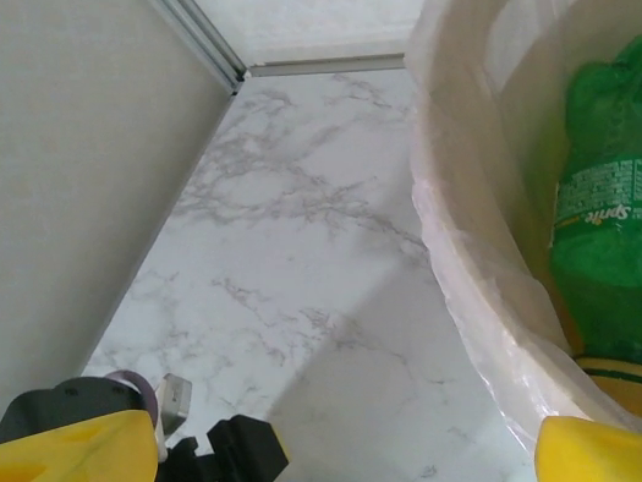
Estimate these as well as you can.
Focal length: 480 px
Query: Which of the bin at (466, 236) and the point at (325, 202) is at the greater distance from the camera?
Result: The point at (325, 202)
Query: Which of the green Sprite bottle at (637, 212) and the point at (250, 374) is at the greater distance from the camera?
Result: The point at (250, 374)
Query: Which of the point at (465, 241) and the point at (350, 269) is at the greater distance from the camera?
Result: The point at (350, 269)
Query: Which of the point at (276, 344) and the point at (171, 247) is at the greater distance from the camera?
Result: The point at (171, 247)
